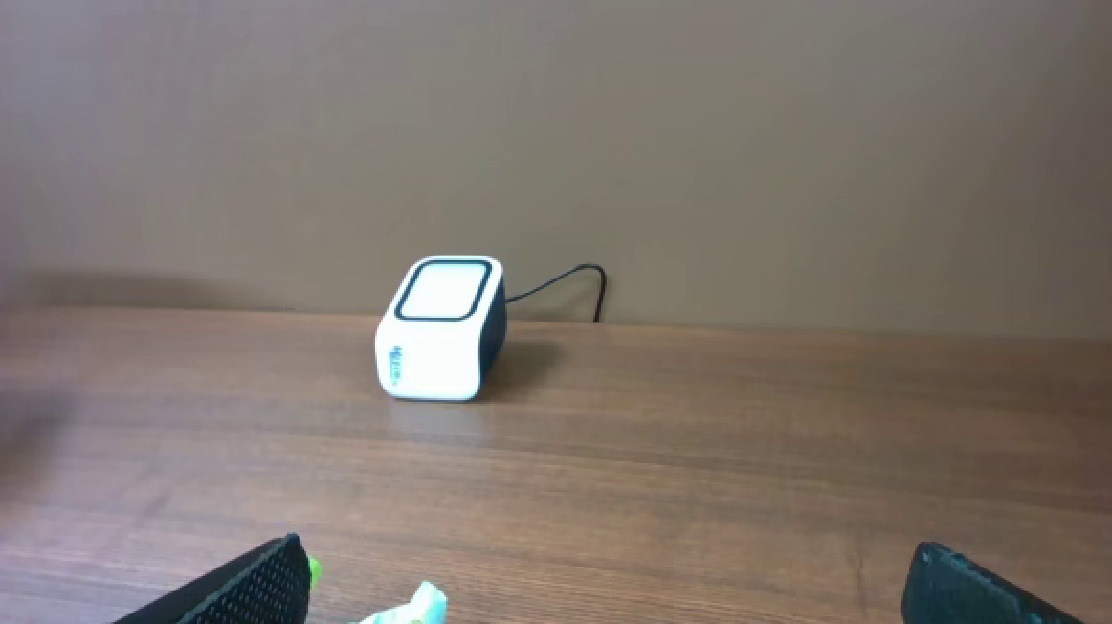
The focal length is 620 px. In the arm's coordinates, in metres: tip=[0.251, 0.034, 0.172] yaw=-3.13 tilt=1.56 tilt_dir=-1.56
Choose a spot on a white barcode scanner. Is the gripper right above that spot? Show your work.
White barcode scanner: at (441, 335)
Spot straight below the gripper: below the image
Offset right in the image ≈ -0.137 m
Offset up in the image ≈ 0.376 m
Image right, in the arm's axes = (cos(yaw), sin(yaw)) = (cos(-3.13), sin(-3.13)) = (-1.000, -0.012)
Image up, in the arm's axes = (-sin(yaw), cos(yaw)) = (0.012, -1.000)
Move = offset right × image right + offset up × image up = -0.137 × (-1.000, -0.012) + 0.376 × (0.012, -1.000) = (0.142, -0.374) m
New position = tip + move = (0.251, 0.034) + (0.142, -0.374) = (0.393, -0.340) m
Distance to move = √(0.142² + (-0.374)²) = 0.400 m
Lined up (within 0.02 m)? 0.400 ≥ 0.02, so no
